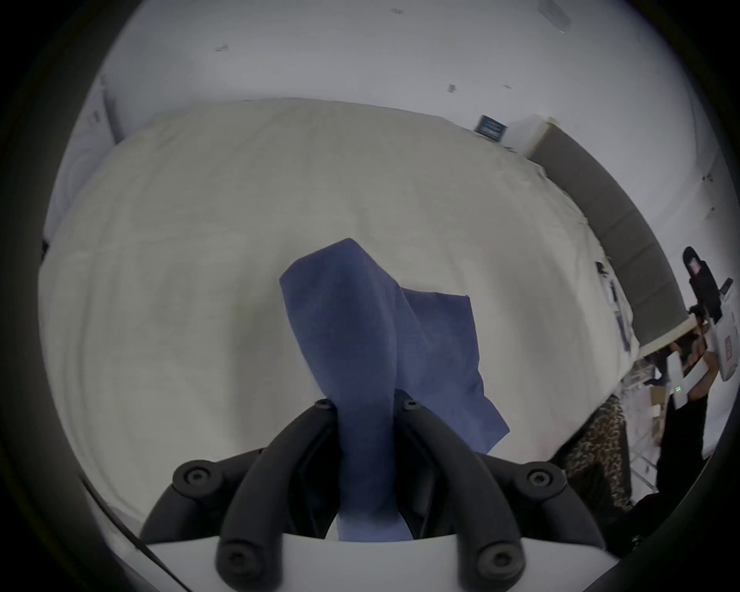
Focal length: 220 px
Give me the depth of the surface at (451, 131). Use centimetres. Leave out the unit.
67.0
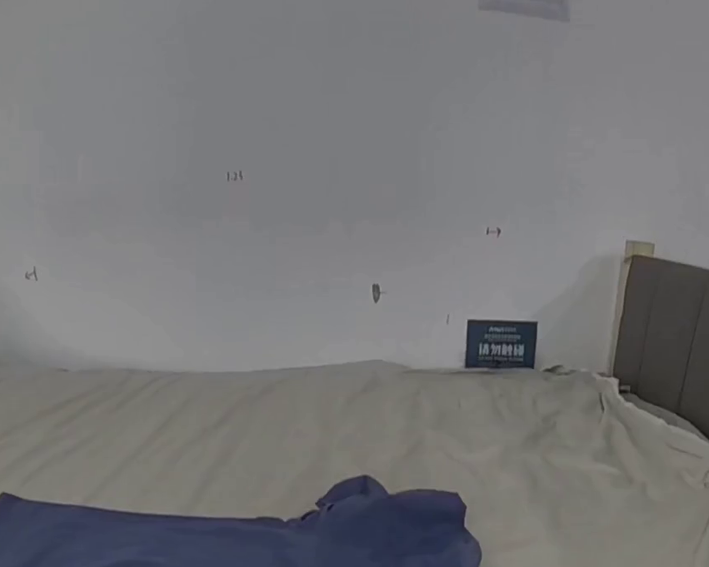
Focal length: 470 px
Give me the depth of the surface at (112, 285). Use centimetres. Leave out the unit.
116.5
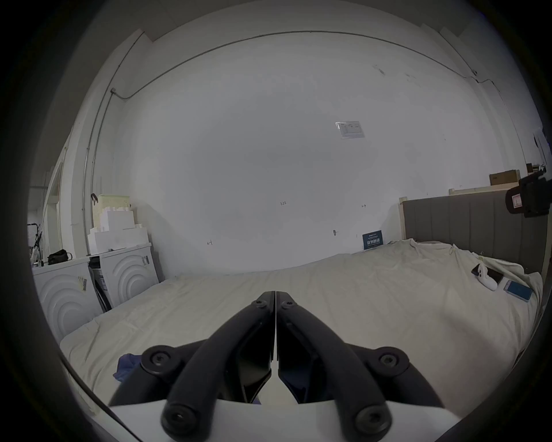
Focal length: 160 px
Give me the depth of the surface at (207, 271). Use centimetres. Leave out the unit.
125.0
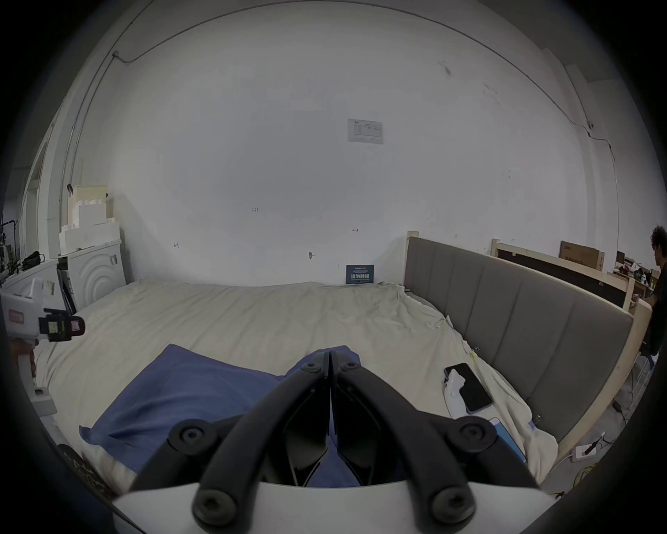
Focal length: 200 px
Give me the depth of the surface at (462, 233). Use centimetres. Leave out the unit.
121.1
